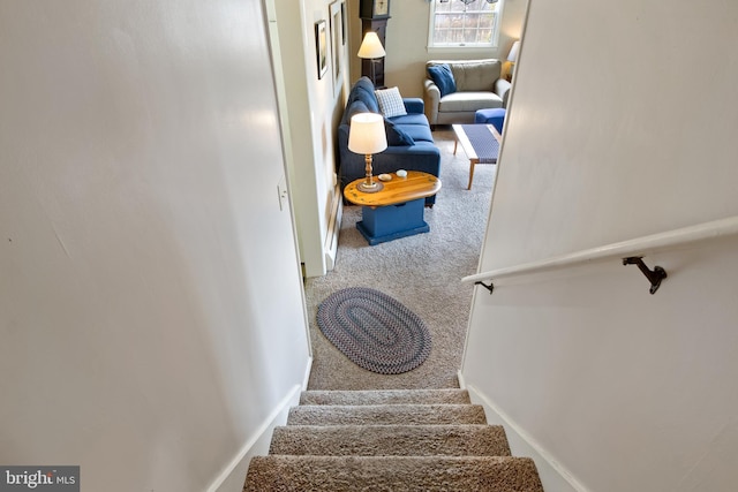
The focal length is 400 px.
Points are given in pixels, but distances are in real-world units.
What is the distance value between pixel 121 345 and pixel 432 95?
6.01m

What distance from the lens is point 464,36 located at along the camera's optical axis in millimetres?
6492

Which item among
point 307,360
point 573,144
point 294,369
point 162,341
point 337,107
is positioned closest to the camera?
point 162,341

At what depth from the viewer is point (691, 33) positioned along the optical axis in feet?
2.11

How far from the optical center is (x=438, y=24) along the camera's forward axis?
636cm

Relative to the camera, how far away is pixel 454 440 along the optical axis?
155 cm

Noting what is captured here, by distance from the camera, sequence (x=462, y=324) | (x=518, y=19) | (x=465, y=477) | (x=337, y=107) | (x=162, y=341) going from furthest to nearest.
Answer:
(x=518, y=19) > (x=337, y=107) > (x=462, y=324) > (x=465, y=477) > (x=162, y=341)

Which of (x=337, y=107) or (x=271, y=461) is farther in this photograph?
(x=337, y=107)

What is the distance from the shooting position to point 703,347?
25.9 inches

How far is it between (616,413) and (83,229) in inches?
43.7

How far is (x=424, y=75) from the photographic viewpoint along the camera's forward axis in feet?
21.8

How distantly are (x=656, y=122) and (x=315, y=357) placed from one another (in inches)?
89.3

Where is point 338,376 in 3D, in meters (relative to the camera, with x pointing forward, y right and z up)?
(2.48, -0.19, -0.81)

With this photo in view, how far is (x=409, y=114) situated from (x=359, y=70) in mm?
1720

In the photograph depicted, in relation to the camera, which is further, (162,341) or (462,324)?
(462,324)

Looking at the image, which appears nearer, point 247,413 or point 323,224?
point 247,413

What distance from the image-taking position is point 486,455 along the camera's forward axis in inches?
58.8

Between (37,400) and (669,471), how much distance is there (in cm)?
105

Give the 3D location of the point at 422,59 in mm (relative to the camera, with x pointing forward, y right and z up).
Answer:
(6527, 883, 3077)

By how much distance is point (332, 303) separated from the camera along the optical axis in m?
3.01

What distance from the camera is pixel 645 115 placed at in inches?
29.6

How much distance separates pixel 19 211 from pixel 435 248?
3.34 meters

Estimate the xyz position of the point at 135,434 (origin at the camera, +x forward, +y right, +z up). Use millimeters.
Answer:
(717, -422, -342)
